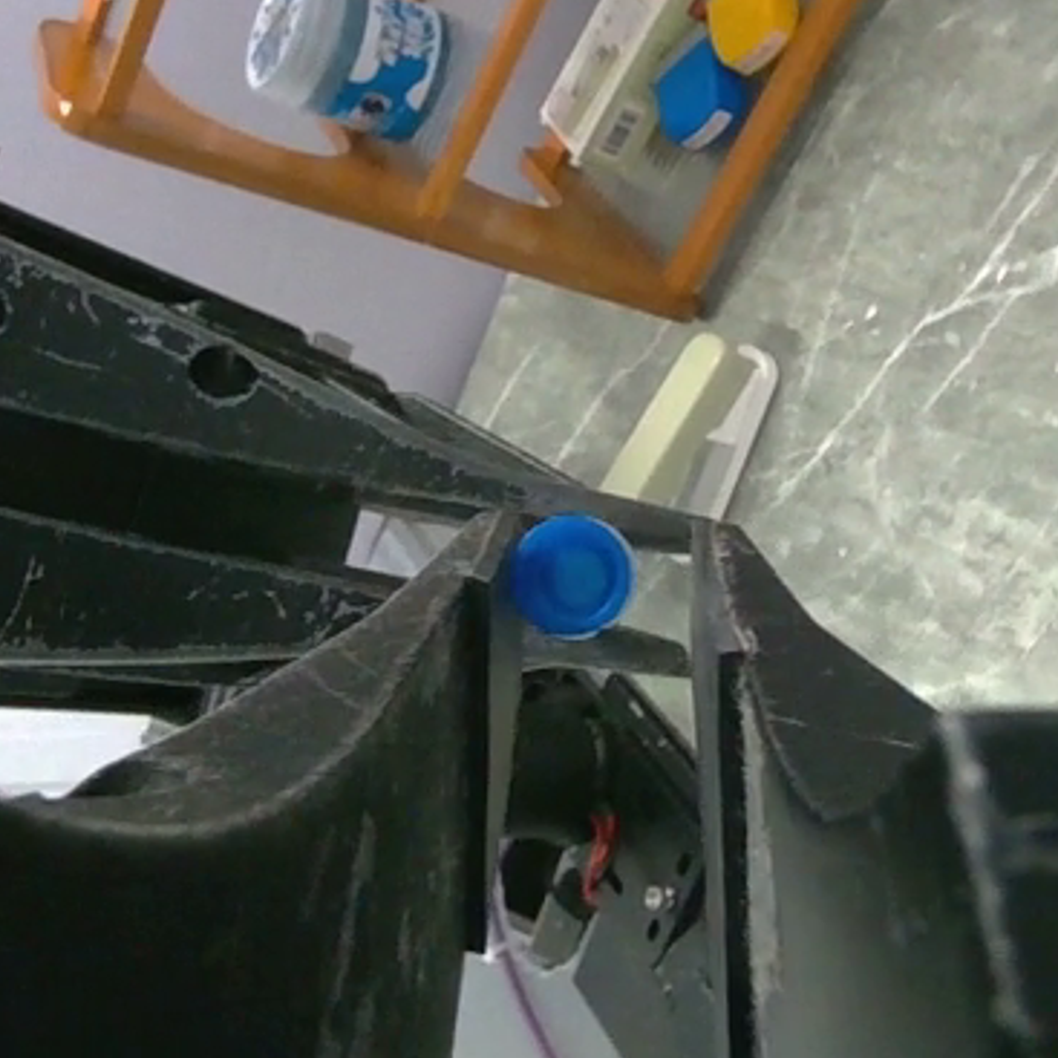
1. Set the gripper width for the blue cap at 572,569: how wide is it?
~0.5 in.
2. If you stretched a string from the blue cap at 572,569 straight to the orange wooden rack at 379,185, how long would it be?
~17.0 in.
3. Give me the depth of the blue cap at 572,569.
~5.2 in.
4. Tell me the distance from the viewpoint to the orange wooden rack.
~21.1 in.
